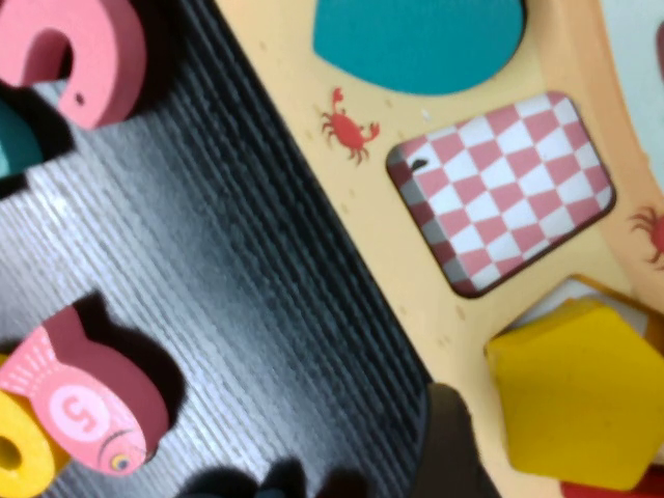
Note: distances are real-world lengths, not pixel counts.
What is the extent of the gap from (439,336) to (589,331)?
2.9 cm

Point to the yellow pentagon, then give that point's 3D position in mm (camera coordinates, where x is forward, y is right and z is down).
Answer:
(581, 399), at (119, 48, 27)

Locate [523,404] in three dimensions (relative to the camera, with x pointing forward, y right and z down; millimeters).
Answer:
(122, 38, 28)

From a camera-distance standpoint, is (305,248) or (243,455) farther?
(243,455)

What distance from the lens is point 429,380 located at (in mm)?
138

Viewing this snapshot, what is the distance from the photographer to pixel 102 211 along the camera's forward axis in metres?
0.140

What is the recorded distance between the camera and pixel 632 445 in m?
0.119

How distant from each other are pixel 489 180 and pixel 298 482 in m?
0.086

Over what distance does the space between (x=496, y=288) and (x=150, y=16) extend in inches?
3.41

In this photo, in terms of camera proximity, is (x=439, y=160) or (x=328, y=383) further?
(x=328, y=383)

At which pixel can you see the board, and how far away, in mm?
(311, 93), 118 mm

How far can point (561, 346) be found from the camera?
0.385 feet

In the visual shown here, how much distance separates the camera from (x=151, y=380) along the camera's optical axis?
0.497 ft

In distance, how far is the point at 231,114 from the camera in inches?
5.01

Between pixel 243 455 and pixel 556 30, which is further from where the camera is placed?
pixel 243 455

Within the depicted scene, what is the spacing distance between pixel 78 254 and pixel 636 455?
0.406ft

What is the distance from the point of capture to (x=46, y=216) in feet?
0.468

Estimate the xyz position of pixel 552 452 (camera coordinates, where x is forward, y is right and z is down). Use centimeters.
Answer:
(12.3, 4.4, 3.8)

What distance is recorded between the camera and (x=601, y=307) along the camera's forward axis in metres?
0.115
